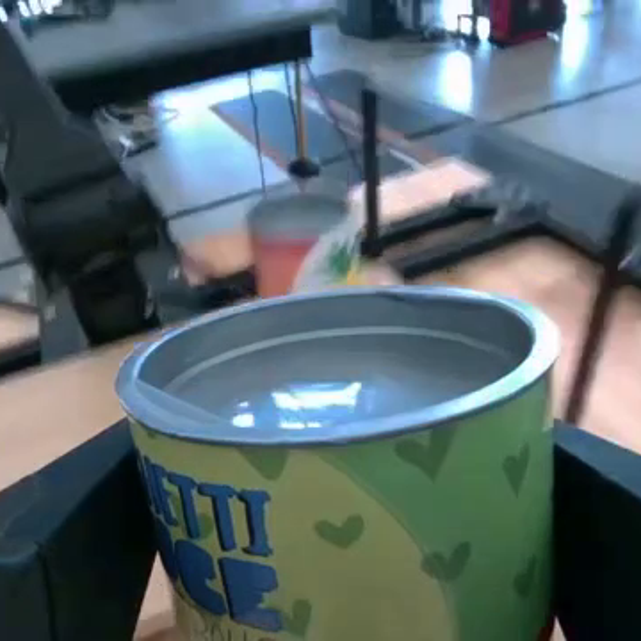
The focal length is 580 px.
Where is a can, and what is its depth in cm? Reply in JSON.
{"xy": [303, 225], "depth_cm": 31.7}
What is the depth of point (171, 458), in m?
0.067
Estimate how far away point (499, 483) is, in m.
0.065
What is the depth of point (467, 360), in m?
0.093
